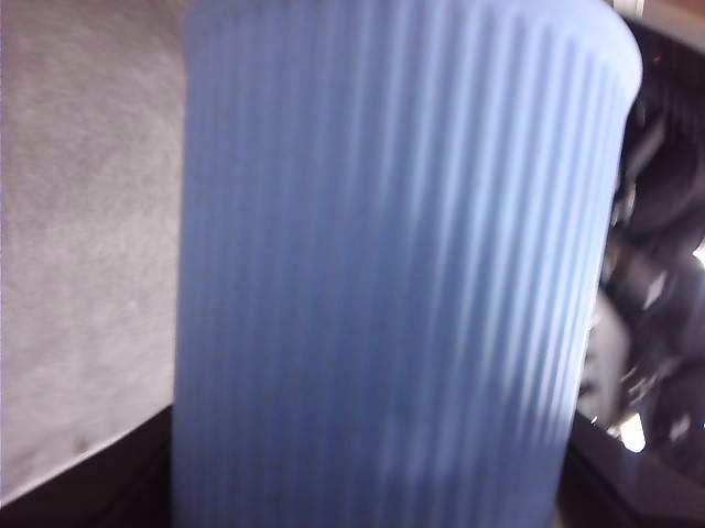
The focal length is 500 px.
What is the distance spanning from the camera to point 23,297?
0.673 ft

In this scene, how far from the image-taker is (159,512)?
75mm

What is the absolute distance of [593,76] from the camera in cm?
6.4

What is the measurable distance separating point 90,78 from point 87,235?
0.069 m

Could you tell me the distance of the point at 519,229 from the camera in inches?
2.43

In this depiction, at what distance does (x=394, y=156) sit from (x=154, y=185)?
23.4cm

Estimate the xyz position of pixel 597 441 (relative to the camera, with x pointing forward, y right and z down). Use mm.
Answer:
(88, 40, 31)

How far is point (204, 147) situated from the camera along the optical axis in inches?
2.65

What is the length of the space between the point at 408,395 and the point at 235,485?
0.027 m

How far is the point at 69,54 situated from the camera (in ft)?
0.677

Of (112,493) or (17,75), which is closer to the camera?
(112,493)

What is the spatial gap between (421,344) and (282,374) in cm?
1.8

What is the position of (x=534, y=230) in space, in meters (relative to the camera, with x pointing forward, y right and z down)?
(0.063, 0.021, -0.004)

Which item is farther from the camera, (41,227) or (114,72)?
(114,72)

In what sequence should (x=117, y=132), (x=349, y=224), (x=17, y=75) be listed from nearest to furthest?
(x=349, y=224)
(x=17, y=75)
(x=117, y=132)

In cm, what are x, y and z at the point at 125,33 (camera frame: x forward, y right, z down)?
(22.9, -11.0, -10.5)

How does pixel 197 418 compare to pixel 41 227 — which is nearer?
pixel 197 418

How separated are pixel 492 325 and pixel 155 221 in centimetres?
24.1

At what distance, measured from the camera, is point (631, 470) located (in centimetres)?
8.0

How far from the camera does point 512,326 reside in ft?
0.209

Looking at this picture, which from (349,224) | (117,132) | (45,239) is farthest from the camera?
(117,132)

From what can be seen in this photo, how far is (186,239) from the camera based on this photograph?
7.1 centimetres
